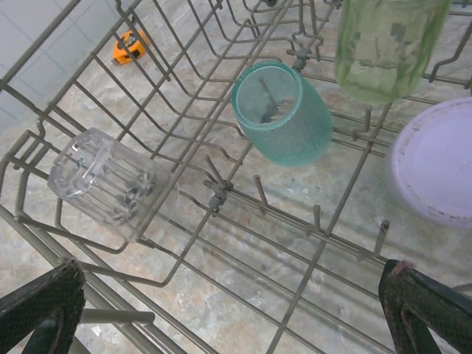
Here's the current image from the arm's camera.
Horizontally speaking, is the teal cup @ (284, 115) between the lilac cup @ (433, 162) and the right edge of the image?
no
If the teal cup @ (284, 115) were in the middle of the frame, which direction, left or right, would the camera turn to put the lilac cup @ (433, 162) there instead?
right
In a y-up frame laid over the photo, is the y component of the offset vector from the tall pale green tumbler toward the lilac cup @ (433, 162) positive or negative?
negative
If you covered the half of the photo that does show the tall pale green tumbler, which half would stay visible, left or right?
left
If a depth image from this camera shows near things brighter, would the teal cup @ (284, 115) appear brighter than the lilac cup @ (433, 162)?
no
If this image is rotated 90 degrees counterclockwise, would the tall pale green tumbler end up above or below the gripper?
above
